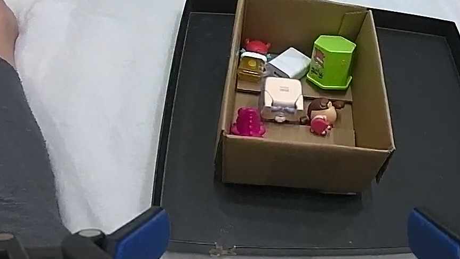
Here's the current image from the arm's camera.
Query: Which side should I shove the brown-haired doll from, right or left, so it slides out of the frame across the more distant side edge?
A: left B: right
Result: B
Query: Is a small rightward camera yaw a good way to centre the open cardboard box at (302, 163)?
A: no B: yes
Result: B
